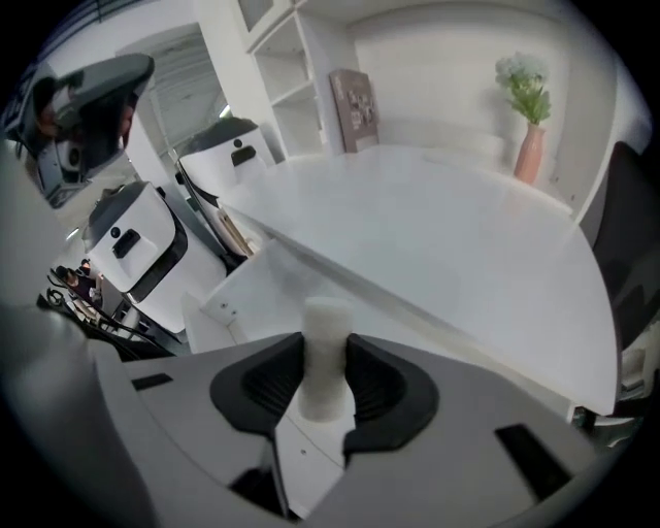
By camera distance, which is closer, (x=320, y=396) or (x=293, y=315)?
(x=320, y=396)

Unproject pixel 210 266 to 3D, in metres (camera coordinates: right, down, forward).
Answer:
(-0.836, 0.051, 0.958)

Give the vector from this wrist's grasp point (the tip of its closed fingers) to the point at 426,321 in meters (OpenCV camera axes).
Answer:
(0.088, -0.002, 0.005)

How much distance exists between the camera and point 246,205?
0.363 m

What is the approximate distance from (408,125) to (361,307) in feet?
2.079

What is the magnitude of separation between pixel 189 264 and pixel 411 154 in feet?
3.863

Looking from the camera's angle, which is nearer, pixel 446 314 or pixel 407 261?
pixel 446 314

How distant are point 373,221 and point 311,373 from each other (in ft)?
0.597

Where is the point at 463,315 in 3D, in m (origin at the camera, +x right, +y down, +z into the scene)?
(0.107, 0.044, 0.096)

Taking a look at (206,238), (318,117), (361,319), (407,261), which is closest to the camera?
(407,261)

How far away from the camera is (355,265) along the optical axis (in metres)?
0.156

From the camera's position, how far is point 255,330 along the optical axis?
0.872 ft

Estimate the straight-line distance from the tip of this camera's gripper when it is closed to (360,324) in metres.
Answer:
0.141

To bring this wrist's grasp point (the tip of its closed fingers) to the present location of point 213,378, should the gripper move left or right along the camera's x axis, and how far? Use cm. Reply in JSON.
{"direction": "left", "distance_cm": 3.9}

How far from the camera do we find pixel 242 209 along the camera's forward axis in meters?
0.351

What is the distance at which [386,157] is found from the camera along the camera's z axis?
0.386 meters

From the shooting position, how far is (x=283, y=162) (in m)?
0.631

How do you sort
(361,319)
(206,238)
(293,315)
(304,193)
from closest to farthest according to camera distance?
(361,319) → (293,315) → (304,193) → (206,238)

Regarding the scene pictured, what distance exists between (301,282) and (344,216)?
0.158 meters

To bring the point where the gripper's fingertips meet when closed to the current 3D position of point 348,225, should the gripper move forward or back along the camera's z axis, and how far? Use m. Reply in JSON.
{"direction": "forward", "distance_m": 0.098}

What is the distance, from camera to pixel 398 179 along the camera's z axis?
27.0 centimetres

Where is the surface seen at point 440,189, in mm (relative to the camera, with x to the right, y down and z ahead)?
(193, -120, 219)

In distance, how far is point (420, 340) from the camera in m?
0.188

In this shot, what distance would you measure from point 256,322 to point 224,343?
2.82 inches

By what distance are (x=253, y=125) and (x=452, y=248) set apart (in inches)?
46.83

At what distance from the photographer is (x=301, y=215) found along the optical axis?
0.254 meters
